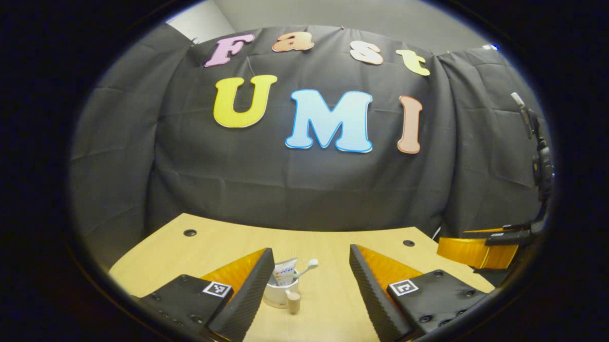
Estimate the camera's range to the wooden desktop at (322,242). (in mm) It's about 598 mm away.
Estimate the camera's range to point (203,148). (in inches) About 29.5 in.
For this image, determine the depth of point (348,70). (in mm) 703 mm, roughly.
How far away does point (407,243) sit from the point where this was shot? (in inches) Depth: 21.1 in.
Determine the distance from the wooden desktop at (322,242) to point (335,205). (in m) Close to 0.233 m.
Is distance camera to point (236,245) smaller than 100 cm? Yes.
